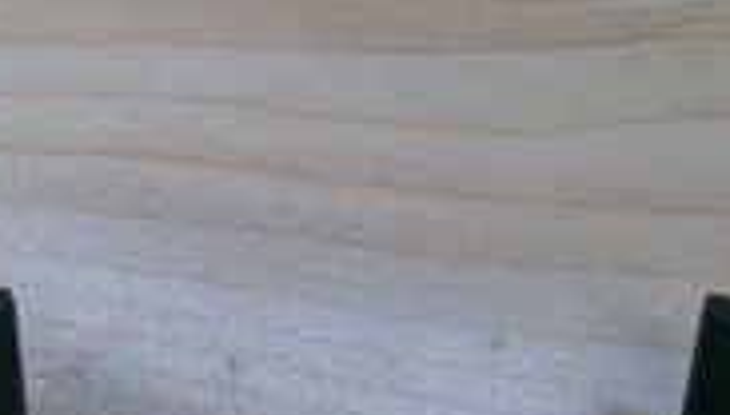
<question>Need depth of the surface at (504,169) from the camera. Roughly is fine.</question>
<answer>roughly 13cm</answer>
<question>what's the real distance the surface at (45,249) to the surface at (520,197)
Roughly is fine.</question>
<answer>roughly 7cm</answer>
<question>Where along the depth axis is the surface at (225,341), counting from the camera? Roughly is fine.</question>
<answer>roughly 11cm</answer>
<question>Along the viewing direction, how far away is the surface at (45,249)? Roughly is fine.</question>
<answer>roughly 11cm</answer>
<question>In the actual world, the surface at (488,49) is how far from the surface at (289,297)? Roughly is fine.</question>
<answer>roughly 5cm</answer>
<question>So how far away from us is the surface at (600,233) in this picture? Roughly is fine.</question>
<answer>roughly 12cm</answer>
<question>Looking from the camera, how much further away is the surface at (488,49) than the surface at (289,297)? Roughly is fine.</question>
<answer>roughly 3cm</answer>
